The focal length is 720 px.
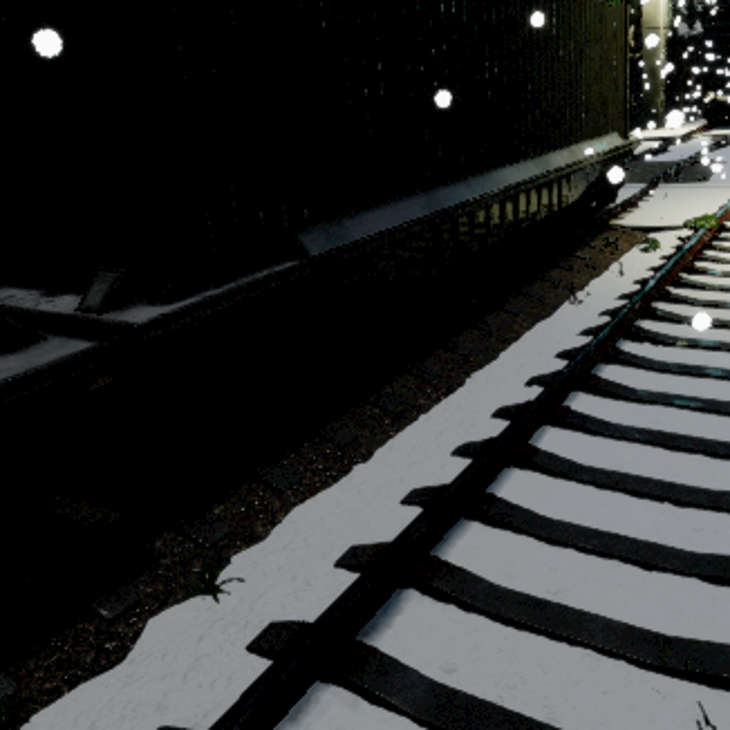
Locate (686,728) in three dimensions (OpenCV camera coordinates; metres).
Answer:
(1.45, 1.62, 3.17)

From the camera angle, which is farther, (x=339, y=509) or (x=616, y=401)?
(x=616, y=401)

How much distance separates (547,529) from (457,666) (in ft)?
4.08

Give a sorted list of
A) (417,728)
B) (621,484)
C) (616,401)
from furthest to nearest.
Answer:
1. (616,401)
2. (621,484)
3. (417,728)

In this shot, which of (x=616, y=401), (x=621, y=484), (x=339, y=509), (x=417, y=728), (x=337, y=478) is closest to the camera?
(x=417, y=728)

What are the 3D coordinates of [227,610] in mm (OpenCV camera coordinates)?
(-795, 1456, 4511)

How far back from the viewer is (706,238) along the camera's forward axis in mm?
11441

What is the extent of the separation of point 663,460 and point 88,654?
159 inches

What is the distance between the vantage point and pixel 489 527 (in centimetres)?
478

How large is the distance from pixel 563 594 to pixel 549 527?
1.89 ft

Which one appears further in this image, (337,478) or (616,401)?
(616,401)

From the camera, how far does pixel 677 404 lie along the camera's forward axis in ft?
19.9

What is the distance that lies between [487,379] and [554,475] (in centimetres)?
223

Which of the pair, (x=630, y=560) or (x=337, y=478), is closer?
(x=630, y=560)

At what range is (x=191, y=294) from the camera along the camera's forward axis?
536 centimetres

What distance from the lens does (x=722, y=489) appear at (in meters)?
4.84

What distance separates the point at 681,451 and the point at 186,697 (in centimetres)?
381

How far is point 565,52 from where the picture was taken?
11.0m

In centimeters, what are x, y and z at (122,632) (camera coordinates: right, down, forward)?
(-139, 155, 447)

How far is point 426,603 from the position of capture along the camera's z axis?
13.7 ft

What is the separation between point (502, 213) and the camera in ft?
31.1

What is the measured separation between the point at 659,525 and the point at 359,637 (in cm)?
206

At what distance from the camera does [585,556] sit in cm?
440
